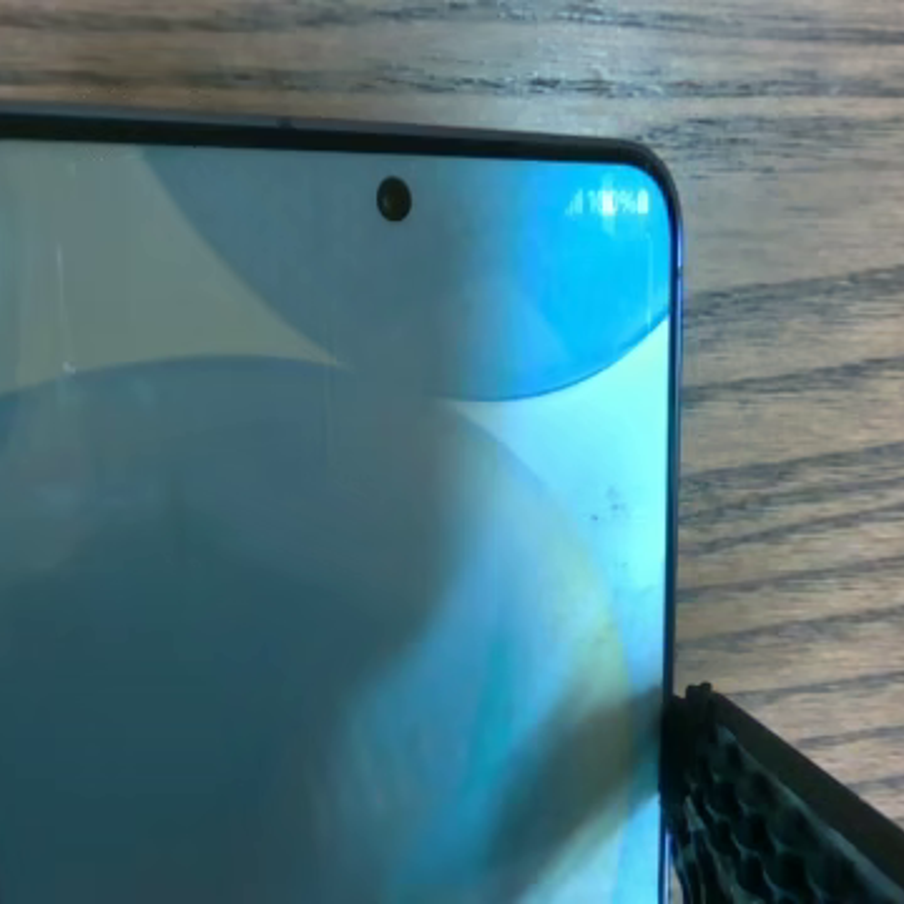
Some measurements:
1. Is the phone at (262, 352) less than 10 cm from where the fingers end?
yes
